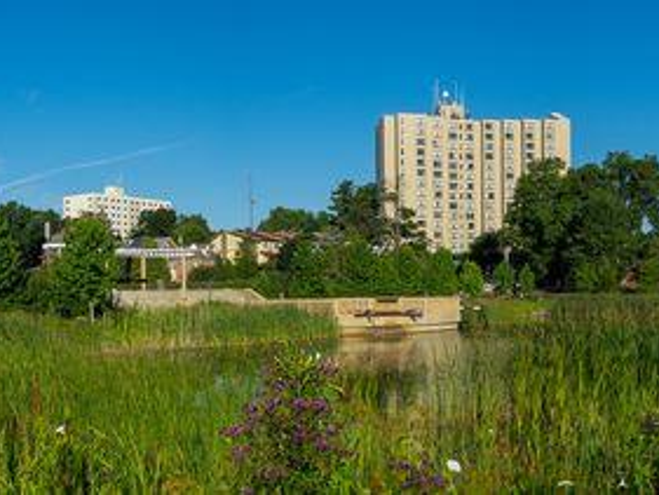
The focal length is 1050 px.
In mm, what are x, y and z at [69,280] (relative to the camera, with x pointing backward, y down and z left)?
(-32780, 1007, 7955)

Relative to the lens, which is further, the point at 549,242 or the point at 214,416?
the point at 549,242

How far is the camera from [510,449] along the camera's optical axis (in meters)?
7.03

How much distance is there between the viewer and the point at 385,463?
6233 millimetres

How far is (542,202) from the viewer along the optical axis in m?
74.0

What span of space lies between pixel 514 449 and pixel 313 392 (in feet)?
9.41

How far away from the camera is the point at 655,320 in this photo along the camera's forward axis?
40.5 feet

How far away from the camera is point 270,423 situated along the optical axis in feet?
14.2

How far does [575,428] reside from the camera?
7.24m

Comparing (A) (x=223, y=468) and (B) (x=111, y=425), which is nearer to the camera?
(A) (x=223, y=468)

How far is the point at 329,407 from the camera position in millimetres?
4363

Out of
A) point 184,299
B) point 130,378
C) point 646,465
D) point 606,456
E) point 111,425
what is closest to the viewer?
point 646,465

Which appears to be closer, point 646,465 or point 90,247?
point 646,465

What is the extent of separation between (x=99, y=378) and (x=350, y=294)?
37.4m

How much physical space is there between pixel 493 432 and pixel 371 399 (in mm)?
2429

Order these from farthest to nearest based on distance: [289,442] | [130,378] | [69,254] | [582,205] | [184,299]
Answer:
[582,205] > [184,299] > [69,254] > [130,378] > [289,442]

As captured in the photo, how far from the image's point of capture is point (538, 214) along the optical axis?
237ft

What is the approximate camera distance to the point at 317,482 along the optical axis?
4.32 meters

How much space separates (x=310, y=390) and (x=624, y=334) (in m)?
7.18

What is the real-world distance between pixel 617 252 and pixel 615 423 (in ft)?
204

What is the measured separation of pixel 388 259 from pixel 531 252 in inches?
980

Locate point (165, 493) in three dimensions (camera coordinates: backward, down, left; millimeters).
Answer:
(-5636, 1305, 866)

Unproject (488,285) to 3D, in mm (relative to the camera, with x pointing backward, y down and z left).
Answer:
(-77496, 2785, -11841)
